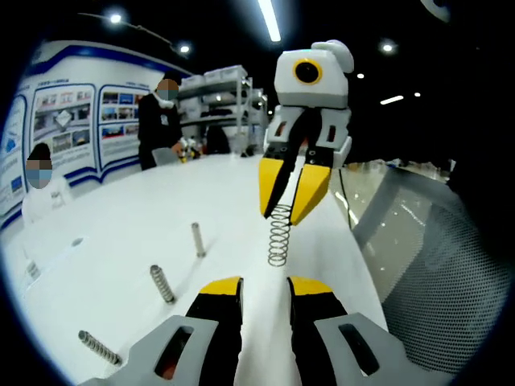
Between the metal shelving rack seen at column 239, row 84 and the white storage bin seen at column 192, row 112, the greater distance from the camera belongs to the white storage bin.
